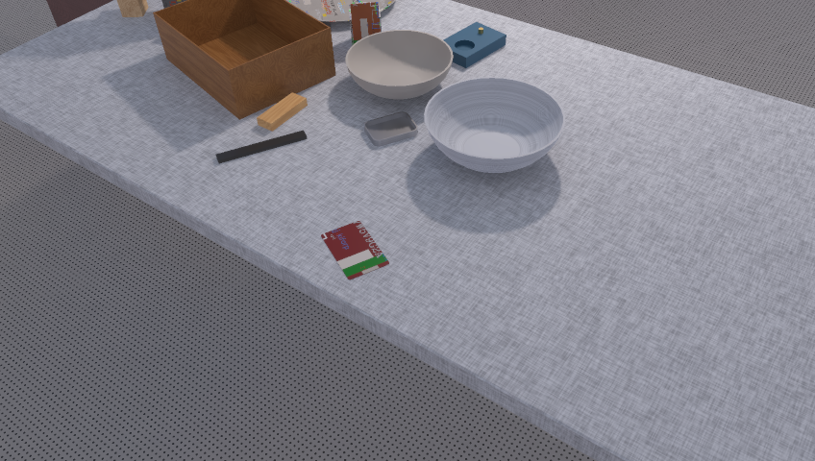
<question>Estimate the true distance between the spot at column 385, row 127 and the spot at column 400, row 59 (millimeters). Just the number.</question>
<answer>173</answer>
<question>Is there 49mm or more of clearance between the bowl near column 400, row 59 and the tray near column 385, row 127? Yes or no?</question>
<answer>no</answer>
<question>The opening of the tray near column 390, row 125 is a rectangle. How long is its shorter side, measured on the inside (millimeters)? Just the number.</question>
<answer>48</answer>
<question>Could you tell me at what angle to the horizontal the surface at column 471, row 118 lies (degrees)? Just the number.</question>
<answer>40</answer>
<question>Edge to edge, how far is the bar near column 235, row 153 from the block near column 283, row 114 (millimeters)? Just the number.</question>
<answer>24</answer>
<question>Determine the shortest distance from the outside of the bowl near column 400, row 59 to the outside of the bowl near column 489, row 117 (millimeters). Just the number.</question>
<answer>42</answer>
